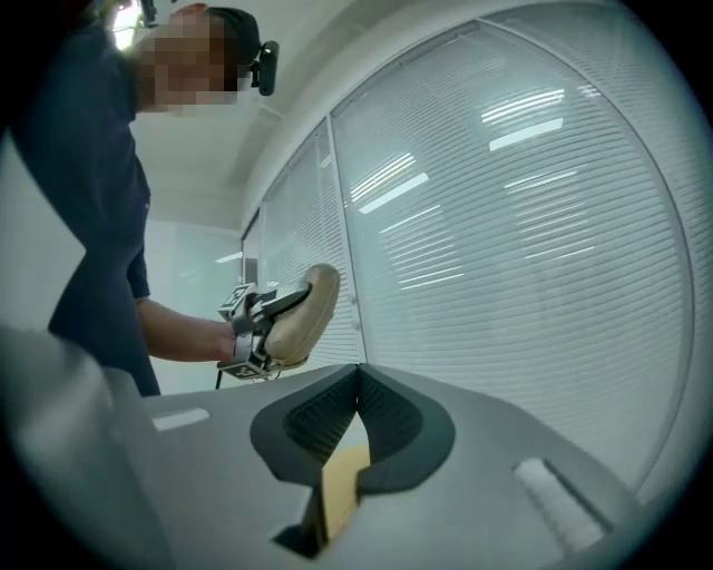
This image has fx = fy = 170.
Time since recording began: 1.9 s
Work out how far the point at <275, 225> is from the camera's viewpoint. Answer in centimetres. 128.7
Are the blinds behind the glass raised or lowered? Lowered
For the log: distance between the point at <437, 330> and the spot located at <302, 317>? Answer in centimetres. 37.8
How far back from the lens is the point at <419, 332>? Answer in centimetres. 47.7
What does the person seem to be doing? Handling a beige shoe-like item with a gripper
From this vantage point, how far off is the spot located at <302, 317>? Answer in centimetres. 23.2
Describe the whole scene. A person in a dark top and cap, with a device mounted on the head, holds up a beige shoe-like object using a gripper device on the hand. Behind them are large glass panels with white horizontal blinds that reflect ceiling lights. Dark gripper fingers and a grey gripper body fill the bottom of the fisheye view.
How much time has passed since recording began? 1.9 s
